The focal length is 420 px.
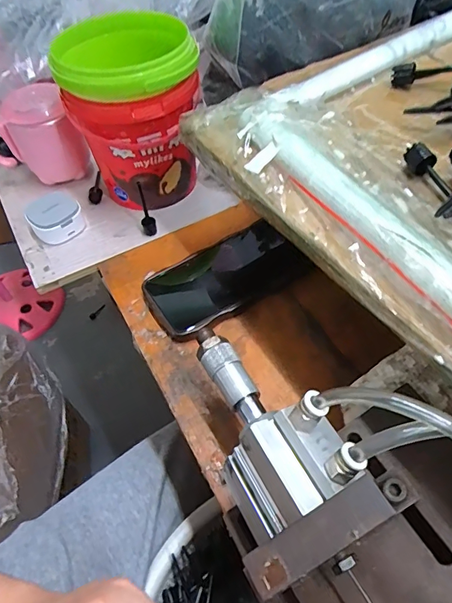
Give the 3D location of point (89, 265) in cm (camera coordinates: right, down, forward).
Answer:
(-14.2, -3.7, 44.0)

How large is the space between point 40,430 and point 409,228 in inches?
23.91

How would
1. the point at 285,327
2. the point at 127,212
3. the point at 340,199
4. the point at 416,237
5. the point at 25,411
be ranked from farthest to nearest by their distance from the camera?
the point at 25,411, the point at 127,212, the point at 285,327, the point at 340,199, the point at 416,237

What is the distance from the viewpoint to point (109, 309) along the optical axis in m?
1.308

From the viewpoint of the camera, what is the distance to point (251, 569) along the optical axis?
18.6 cm

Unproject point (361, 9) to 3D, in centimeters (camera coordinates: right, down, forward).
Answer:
(11.8, -25.6, 38.1)

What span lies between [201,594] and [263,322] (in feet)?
0.898

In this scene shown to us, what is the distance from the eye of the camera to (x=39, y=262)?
17.46 inches

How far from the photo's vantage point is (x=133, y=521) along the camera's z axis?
1.387 ft

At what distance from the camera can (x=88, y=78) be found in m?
0.360

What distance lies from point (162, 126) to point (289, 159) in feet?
0.575

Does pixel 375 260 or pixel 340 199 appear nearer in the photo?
pixel 375 260

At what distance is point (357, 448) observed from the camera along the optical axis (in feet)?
0.662

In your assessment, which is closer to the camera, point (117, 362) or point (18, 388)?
point (18, 388)

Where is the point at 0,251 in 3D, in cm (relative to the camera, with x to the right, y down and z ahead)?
(-82.2, -18.1, 154.1)

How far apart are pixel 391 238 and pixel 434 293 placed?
0.038 m

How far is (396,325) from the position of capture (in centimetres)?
21.5

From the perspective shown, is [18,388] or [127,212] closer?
[127,212]

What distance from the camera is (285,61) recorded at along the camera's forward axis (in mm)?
400

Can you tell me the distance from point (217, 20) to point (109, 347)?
0.959 m

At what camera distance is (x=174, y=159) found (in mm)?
444

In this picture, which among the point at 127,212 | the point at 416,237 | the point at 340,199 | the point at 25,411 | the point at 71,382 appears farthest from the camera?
the point at 71,382

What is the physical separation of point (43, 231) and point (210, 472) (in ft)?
1.001
